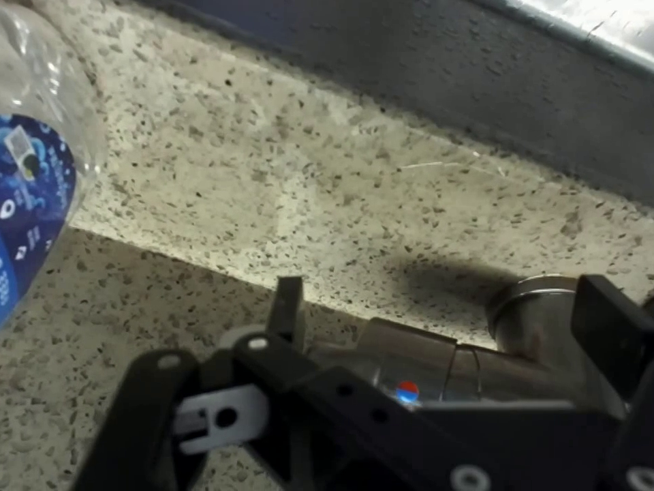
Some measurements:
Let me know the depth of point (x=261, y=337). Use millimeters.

About 117 millimeters.

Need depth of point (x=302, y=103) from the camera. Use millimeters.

About 183 millimeters.

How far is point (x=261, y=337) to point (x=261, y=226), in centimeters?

About 12 centimeters.

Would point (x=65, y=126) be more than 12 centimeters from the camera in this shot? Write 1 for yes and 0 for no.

1

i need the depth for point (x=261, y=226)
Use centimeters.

About 23 centimeters.

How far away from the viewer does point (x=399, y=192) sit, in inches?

About 8 inches.

